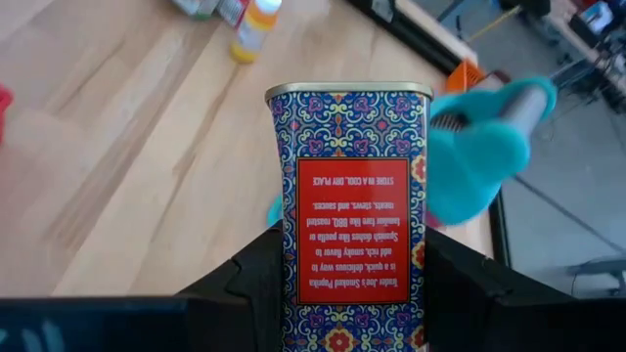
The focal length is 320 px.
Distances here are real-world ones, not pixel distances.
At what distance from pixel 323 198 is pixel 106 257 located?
0.250 meters

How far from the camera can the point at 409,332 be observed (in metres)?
0.083

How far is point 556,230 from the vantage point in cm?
251.0

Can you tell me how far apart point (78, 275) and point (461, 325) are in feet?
0.913

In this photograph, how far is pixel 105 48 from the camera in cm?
32.3

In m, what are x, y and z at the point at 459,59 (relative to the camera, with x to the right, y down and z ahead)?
(0.327, -0.269, 0.711)

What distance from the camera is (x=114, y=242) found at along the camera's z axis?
10.32 inches

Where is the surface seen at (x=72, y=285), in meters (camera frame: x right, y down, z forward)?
(-0.183, 0.081, 0.237)

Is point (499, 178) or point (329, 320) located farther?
point (499, 178)

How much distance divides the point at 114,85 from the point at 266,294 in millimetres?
329

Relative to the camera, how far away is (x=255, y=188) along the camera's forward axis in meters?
0.349

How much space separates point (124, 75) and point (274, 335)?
1.108ft

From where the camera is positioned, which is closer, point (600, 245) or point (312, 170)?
point (312, 170)

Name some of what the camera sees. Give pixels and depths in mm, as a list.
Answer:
- tin [349,211]: 83 mm

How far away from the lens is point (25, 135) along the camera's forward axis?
0.259 meters

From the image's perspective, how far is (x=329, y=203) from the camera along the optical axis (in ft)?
0.273

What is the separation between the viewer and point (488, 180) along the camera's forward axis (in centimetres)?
18.3

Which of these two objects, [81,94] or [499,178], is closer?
[499,178]
